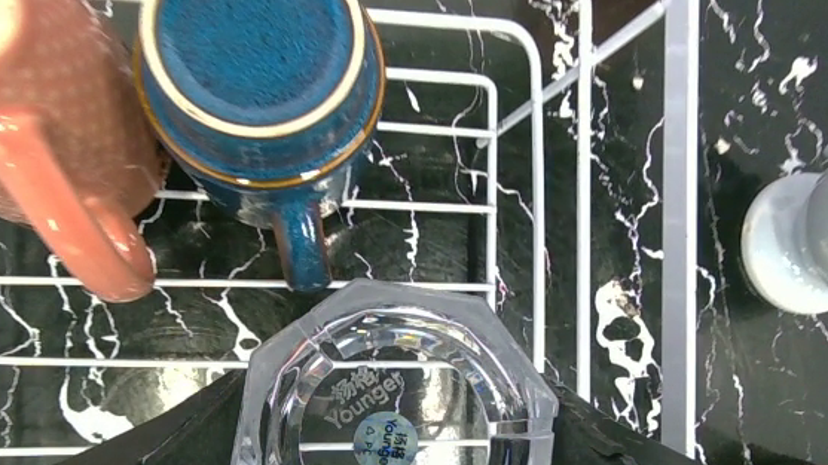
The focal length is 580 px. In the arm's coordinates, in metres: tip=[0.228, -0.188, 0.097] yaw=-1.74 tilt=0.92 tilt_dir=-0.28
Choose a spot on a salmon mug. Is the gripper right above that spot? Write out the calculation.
Salmon mug: at (37, 132)
Spot straight below the gripper: (394, 395)
Offset right in the image ≈ -0.084 m
Offset up in the image ≈ 0.061 m
Image right, in the arm's axes = (cos(yaw), sin(yaw)) = (cos(-1.74), sin(-1.74)) = (-0.168, -0.986)
Image up, in the arm's axes = (-sin(yaw), cos(yaw)) = (0.986, -0.168)
Move = offset right * image right + offset up * image up = -0.084 * (-0.168, -0.986) + 0.061 * (0.986, -0.168) = (0.074, 0.073) m
New position = tip + move = (0.228, -0.188) + (0.074, 0.073) = (0.302, -0.115) m
Distance to move = sqrt(0.074^2 + 0.073^2) = 0.104 m
Lined up (within 0.02 m)? 0.104 >= 0.02, so no
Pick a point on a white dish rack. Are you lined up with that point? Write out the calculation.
White dish rack: at (678, 6)
Spot straight below the gripper: (394, 395)
Offset right in the image ≈ 0.062 m
Offset up in the image ≈ 0.093 m
Image right, in the arm's axes = (cos(yaw), sin(yaw)) = (cos(-1.74), sin(-1.74)) = (-0.168, -0.986)
Image up, in the arm's axes = (-sin(yaw), cos(yaw)) = (0.986, -0.168)
Move = offset right * image right + offset up * image up = 0.062 * (-0.168, -0.986) + 0.093 * (0.986, -0.168) = (0.081, -0.077) m
New position = tip + move = (0.228, -0.188) + (0.081, -0.077) = (0.309, -0.265) m
Distance to move = sqrt(0.081^2 + (-0.077)^2) = 0.112 m
Lined up (within 0.02 m)? 0.112 >= 0.02, so no
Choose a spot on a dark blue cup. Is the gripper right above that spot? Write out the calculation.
Dark blue cup: at (262, 80)
Spot straight below the gripper: (394, 395)
Offset right in the image ≈ -0.034 m
Offset up in the image ≈ 0.072 m
Image right, in the arm's axes = (cos(yaw), sin(yaw)) = (cos(-1.74), sin(-1.74)) = (-0.168, -0.986)
Image up, in the arm's axes = (-sin(yaw), cos(yaw)) = (0.986, -0.168)
Move = offset right * image right + offset up * image up = -0.034 * (-0.168, -0.986) + 0.072 * (0.986, -0.168) = (0.077, 0.021) m
New position = tip + move = (0.228, -0.188) + (0.077, 0.021) = (0.305, -0.167) m
Distance to move = sqrt(0.077^2 + 0.021^2) = 0.080 m
Lined up (within 0.02 m)? 0.080 >= 0.02, so no
